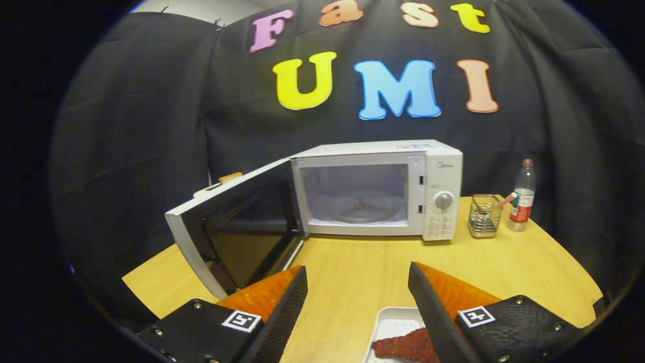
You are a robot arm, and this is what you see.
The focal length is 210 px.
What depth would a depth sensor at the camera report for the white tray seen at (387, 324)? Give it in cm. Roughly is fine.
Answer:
23
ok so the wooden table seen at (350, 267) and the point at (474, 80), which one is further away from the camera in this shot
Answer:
point at (474, 80)
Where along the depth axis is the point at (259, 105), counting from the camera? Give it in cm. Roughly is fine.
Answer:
93
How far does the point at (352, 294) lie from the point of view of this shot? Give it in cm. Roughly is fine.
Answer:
32
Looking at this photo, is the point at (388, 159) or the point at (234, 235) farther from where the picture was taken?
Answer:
point at (388, 159)
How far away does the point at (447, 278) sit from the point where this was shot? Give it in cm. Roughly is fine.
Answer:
10
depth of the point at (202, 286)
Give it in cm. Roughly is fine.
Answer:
36
